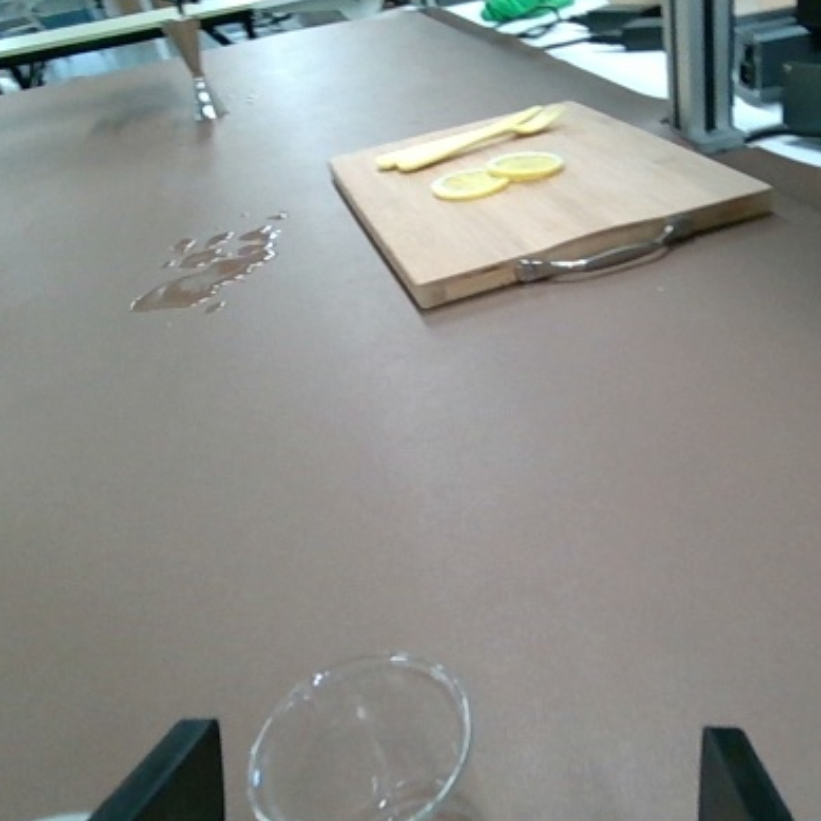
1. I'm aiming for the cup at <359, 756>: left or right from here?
left
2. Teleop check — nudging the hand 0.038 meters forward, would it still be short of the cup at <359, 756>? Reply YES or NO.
YES
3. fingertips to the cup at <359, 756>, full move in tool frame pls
left by 0.036 meters, down by 0.039 meters, forward by 0.069 meters
